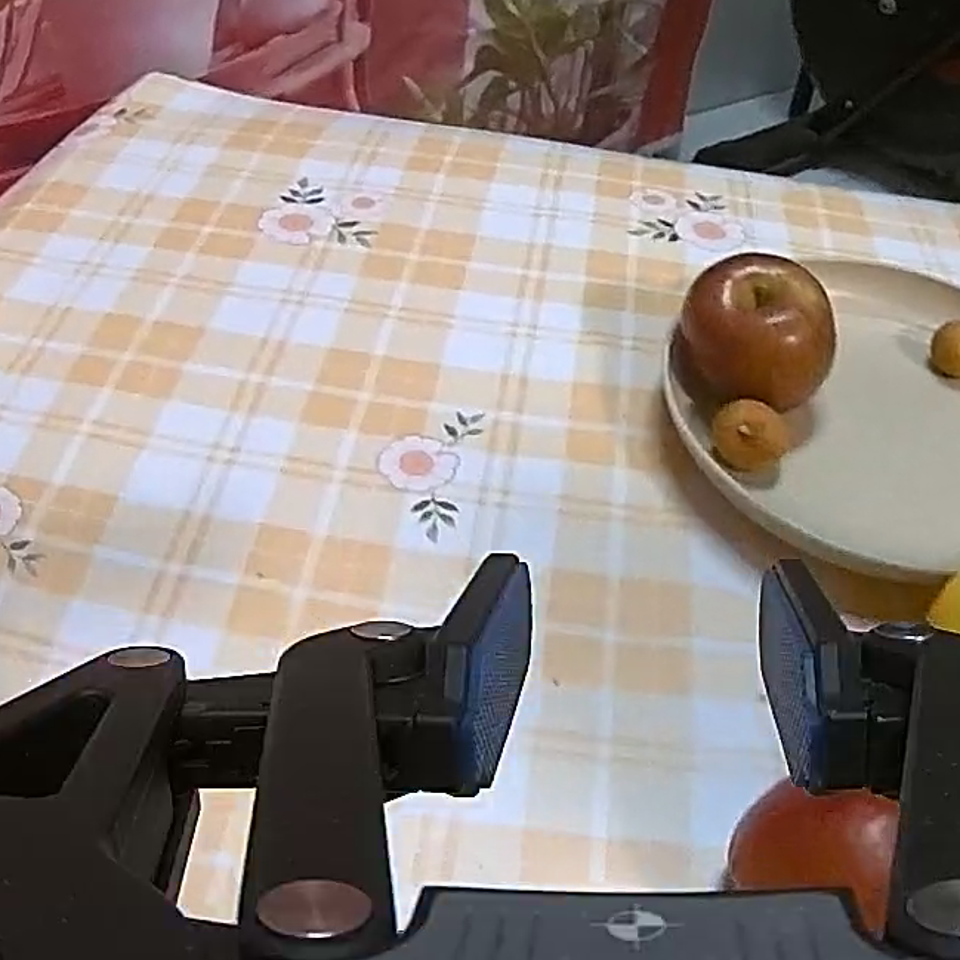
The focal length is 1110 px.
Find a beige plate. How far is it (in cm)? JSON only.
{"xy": [911, 478], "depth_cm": 44.1}
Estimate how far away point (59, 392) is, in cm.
41.0
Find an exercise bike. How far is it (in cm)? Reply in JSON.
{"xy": [944, 30], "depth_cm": 148.9}
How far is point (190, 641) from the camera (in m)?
0.330
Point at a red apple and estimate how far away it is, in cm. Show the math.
Position in the image: (755, 324)
Opposite edges: (679, 317), (835, 343)
Span in pixels = √((835 - 679)² + (343 - 317)²) = 158 px
Actual span ≈ 6.3 cm
Distance = focal length × actual span / span in pixels = 1110 × 6.3 / 158 = 44.3 cm
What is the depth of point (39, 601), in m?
0.329
